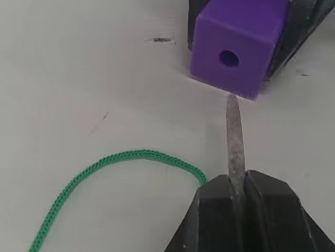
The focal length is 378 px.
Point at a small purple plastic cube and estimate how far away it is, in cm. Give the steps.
Location: (240, 37)
Edges: (195, 22), (273, 51)
Size in pixels = sqrt((273 - 195)^2 + (51 - 22)^2) = 83 px
Actual size ≈ 3.2 cm
Distance = focal length * actual size / size in pixels = 378 * 3.2 / 83 = 14.6 cm
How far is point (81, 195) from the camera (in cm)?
12.7
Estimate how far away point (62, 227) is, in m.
0.120
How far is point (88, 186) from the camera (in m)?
0.129
